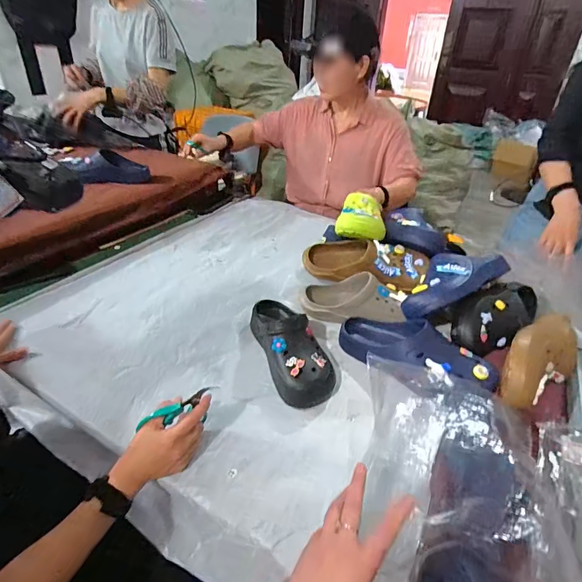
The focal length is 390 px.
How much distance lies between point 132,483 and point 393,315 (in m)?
0.572

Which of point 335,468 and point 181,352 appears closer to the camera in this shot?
point 335,468

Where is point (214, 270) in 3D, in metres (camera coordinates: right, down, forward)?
(-0.200, -0.053, 1.031)

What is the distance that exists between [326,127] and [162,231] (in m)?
0.698

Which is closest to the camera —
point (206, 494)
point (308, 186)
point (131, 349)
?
point (206, 494)

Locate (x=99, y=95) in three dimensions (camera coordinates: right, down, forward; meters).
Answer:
(-0.697, -0.709, 1.429)

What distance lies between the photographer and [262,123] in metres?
1.526

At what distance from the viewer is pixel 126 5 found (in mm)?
1469

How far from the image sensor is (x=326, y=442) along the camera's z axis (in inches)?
23.97

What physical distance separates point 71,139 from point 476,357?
1.515m

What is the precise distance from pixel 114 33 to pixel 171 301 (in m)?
1.241

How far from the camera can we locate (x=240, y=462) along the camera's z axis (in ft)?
1.898

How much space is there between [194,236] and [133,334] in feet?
1.551

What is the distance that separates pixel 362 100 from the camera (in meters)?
1.366

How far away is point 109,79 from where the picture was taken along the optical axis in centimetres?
157.8

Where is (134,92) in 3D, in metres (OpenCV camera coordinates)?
(-0.567, -0.722, 1.431)

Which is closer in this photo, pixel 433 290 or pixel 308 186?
pixel 433 290

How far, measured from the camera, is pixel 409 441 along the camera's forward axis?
0.629 meters

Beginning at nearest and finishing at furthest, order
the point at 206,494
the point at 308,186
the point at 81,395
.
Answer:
the point at 206,494 < the point at 81,395 < the point at 308,186

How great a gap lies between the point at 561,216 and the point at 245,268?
857 millimetres

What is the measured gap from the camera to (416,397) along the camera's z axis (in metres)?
0.678

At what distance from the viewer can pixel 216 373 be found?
717 mm

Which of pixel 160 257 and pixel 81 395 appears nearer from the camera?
pixel 81 395
